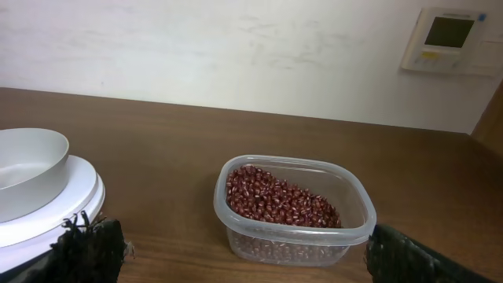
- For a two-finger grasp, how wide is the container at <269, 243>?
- approx. 15.5 centimetres
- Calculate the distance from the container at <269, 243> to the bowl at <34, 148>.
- approx. 29.8 centimetres
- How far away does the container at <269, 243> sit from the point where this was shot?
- approx. 24.4 centimetres
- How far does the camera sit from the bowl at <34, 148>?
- approx. 30.3 centimetres
